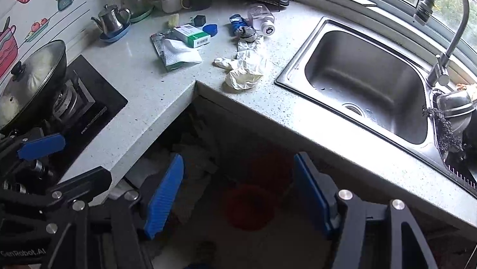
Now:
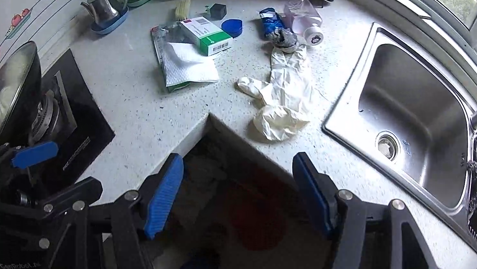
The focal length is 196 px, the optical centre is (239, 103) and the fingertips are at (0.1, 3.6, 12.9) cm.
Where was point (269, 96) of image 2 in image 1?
[236, 66]
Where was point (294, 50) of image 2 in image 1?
[254, 39]
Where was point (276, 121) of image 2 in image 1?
[240, 78]
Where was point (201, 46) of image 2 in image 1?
[189, 41]
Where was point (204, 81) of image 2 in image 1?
[192, 62]
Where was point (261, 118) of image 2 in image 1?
[229, 75]
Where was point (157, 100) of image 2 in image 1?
[158, 77]
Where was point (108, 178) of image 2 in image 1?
[121, 129]
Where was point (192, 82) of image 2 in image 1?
[183, 63]
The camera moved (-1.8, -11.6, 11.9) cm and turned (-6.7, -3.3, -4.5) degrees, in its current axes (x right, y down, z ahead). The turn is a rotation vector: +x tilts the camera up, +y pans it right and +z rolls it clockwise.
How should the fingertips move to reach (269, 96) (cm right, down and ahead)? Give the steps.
In image 1: (236, 66)
Lens distortion: small
With the camera's turn undone = (236, 66) rotated by (6.7, 3.3, 4.5) degrees = (251, 42)
Parallax in y = 42 - 96 = -54 px
Pixels from centre = 42 - 103 = -61 px
Depth = (focal length * move down - pixels from centre * move ahead) / parallax = (196 * (-11.6) - (-61) * 11.9) / (-54) = (-2273.6 - (-725.9)) / (-54) = -1547.7 / (-54) = 28.7 cm
Right of the camera: about 4.5 cm
Down from the camera: about -1.1 cm
Offset = (right, down, depth) - fingertips = (4.5, -1.1, 28.7) - (0.1, 3.6, 12.9) = (4.4, -4.7, 15.8) cm
Between the fingers? no
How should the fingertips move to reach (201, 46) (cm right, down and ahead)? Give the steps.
In image 1: (189, 41)
Lens distortion: too large to triangulate
Depth by eye: about 32.2 cm
Right of the camera: about -6.5 cm
Down from the camera: about -9.9 cm
Offset = (right, down, depth) - fingertips = (-6.5, -9.9, 32.2) - (0.1, 3.6, 12.9) = (-6.6, -13.5, 19.3) cm
Between the fingers? no
